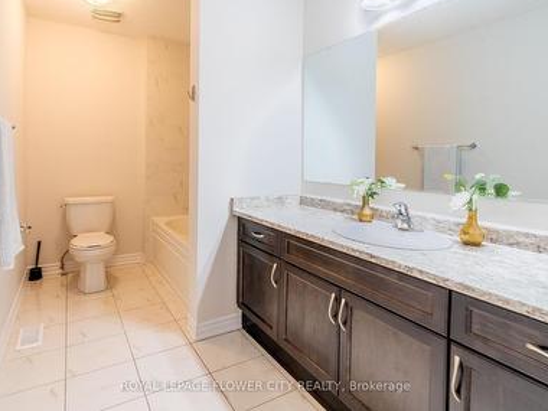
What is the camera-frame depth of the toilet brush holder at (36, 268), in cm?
298.6
